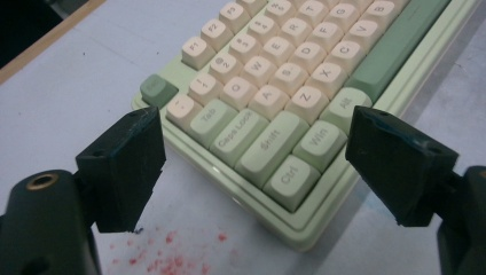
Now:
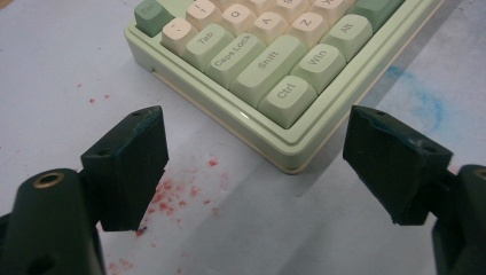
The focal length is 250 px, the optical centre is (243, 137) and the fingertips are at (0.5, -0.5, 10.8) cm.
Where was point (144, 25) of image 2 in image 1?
[150, 100]
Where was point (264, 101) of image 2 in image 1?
[268, 185]
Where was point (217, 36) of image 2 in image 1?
[219, 112]
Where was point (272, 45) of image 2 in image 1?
[273, 122]
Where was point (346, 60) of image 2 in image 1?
[347, 135]
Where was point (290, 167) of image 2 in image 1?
[298, 246]
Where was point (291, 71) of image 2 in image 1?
[293, 149]
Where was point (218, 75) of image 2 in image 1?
[222, 154]
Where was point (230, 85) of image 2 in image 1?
[235, 165]
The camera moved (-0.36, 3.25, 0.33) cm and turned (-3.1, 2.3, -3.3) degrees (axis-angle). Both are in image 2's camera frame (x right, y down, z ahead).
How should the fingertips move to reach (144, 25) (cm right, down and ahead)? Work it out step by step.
Match in image 1: (150, 100)
Lens distortion: small
Corrected for the turn = (150, 100) rotated by (3.1, -2.3, 3.3) degrees = (140, 80)
Parallax in y = 80 - 25 = 55 px
Pixels from centre = 80 - 137 = -57 px
Depth = (focal length * move down - pixels from centre * move ahead) / parallax = (250 * 3.25 - (-57) * 0.33) / 55 = (812.5 - (-18.81)) / 55 = 831.31 / 55 = 15.1 cm
Right of the camera = (x - centre x) * depth / focal length = (144 - 243) * 15.1 / 250 = -6.0 cm
Down from the camera = (y - centre y) * depth / focal length = (25 - 137) * 15.1 / 250 = -6.8 cm
From the fingertips = (right, down, depth) - fingertips = (-6.0, -6.8, 15.1) - (0.5, -0.5, 10.8) = (-6.5, -6.3, 4.3) cm
Between the fingers? no
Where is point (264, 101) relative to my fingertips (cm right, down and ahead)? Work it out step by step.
Match in image 1: (268, 185)
Lens distortion: small
Corrected for the turn = (268, 185) rotated by (3.1, -2.3, 3.3) degrees = (255, 172)
Parallax in y = 172 - 101 = 71 px
Pixels from centre = 172 - 137 = 35 px
Depth = (focal length * move down - pixels from centre * move ahead) / parallax = (250 * 3.25 - 35 * 0.33) / 71 = (812.5 - 11.55) / 71 = 800.95 / 71 = 11.3 cm
Right of the camera = (x - centre x) * depth / focal length = (264 - 243) * 11.3 / 250 = 0.9 cm
Down from the camera = (y - centre y) * depth / focal length = (101 - 137) * 11.3 / 250 = -1.6 cm
From the fingertips = (right, down, depth) - fingertips = (0.9, -1.6, 11.3) - (0.5, -0.5, 10.8) = (0.4, -1.1, 0.5) cm
Between the fingers? maybe
